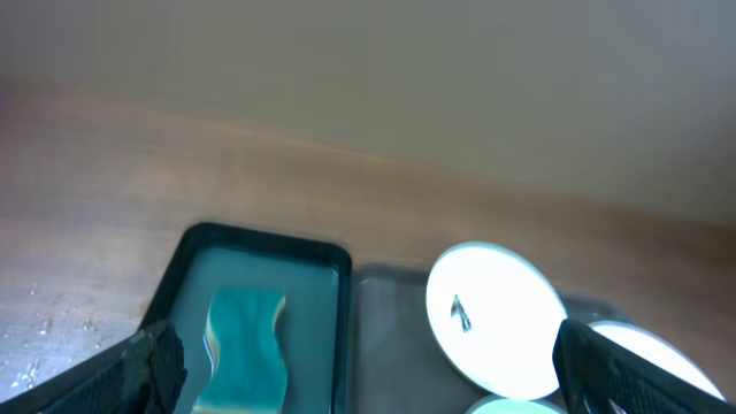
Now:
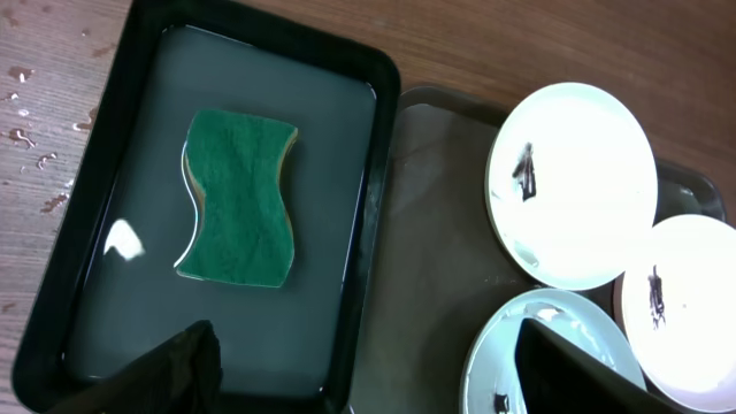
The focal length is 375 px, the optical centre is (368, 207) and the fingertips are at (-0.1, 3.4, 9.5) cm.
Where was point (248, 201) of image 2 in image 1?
[252, 346]
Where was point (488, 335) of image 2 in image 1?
out of view
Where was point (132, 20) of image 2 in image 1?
[181, 245]
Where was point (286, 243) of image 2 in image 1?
[281, 374]
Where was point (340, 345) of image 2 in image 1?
out of view
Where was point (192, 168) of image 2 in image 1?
[212, 328]
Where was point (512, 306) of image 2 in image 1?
[473, 411]
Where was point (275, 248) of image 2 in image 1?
[272, 379]
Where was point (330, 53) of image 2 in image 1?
[303, 250]
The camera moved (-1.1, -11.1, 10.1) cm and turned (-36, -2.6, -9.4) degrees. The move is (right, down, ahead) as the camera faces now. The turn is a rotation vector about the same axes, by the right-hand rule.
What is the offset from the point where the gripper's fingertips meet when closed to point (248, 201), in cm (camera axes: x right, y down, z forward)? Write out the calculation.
Same point in image 1: (252, 346)
Lens distortion: small
Without the rotation = (252, 346) rotated by (36, 2.6, 9.4) degrees = (271, 83)
Disparity in y = 83 - 201 = -118 px
Pixels from centre = 83 - 207 = -124 px
Depth = (focal length · move down - pixels from centre · move ahead) / disparity = (375 · (-11.1) - (-124) · 10.1) / (-118) = (-4162.5 - (-1252.4)) / (-118) = -2910.1 / (-118) = 24.7 cm
Right of the camera = (x - centre x) · depth / focal length = (248 - 368) · 24.7 / 375 = -7.9 cm
Down from the camera = (y - centre y) · depth / focal length = (201 - 207) · 24.7 / 375 = -0.4 cm
From the fingertips = (right, down, depth) - fingertips = (-7.9, -0.4, 24.7) - (-0.1, 3.4, 9.5) = (-7.8, -3.8, 15.2) cm
Would closing now pinch that exact spot? no
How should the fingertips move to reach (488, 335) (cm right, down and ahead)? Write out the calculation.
Same point in image 1: out of view, so can't triangulate
Depth by eye ≈ 31.2 cm
Right of the camera = (x - centre x) · depth / focal length = (488 - 368) · 31.2 / 375 = 10.0 cm
Down from the camera = (y - centre y) · depth / focal length = (335 - 207) · 31.2 / 375 = 10.6 cm
From the fingertips = (right, down, depth) - fingertips = (10.0, 10.6, 31.2) - (-0.1, 3.4, 9.5) = (10.1, 7.2, 21.7) cm
Would closing now pinch that exact spot? no
